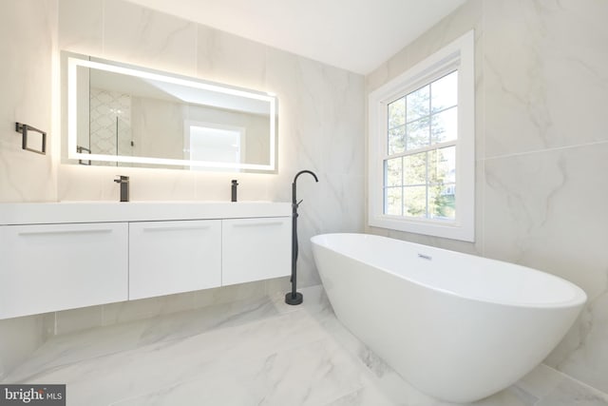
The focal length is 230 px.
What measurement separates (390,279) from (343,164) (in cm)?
161

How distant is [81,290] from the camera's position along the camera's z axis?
1206 mm

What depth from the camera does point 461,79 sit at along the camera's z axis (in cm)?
167

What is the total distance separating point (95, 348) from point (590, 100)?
9.83ft

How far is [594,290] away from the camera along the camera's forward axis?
1105 millimetres

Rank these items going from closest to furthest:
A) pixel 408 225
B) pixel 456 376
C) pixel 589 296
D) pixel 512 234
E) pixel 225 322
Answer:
pixel 456 376 → pixel 589 296 → pixel 512 234 → pixel 225 322 → pixel 408 225

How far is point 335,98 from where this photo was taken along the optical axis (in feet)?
8.00

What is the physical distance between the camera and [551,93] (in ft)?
4.04

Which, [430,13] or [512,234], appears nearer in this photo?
[512,234]

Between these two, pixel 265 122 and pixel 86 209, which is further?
pixel 265 122

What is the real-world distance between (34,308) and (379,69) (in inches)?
123

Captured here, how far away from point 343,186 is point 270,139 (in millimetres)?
921

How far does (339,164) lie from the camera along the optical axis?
2.47 metres

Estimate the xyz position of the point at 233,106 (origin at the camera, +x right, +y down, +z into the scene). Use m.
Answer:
(-0.62, -0.85, 2.01)

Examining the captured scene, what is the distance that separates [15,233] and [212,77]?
160 centimetres

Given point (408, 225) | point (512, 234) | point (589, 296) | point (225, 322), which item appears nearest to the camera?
point (589, 296)

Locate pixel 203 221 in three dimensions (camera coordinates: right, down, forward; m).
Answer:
(-0.65, 0.12, 1.50)

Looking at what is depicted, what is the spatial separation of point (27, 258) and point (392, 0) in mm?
2639

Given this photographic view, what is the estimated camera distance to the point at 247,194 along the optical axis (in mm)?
2064

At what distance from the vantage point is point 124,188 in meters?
1.60

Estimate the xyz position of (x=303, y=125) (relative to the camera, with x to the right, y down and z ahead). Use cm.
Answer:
(0, -77, 228)

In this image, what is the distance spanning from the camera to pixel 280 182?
219cm

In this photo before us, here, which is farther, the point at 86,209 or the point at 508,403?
the point at 86,209
